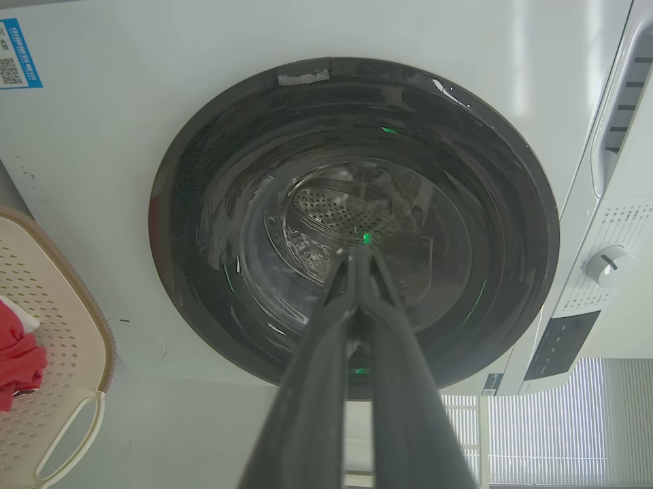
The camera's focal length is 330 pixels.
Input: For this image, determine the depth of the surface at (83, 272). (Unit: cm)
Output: Roughly 55.4 centimetres from the viewpoint.
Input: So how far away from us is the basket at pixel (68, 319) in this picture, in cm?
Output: Approximately 47.6 centimetres.
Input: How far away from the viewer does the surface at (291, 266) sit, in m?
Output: Somewhere near 0.531 metres.
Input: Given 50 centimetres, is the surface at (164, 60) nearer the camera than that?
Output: yes
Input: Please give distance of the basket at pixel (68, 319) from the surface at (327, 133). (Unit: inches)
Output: Roughly 16.8 inches in a straight line.
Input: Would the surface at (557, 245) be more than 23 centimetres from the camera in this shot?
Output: yes
